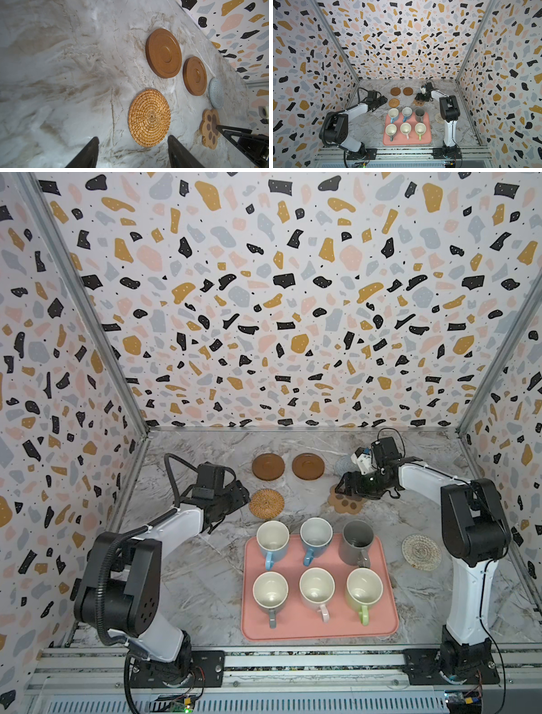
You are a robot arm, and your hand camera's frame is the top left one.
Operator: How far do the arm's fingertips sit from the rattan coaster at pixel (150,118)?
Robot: Around 10.0 centimetres
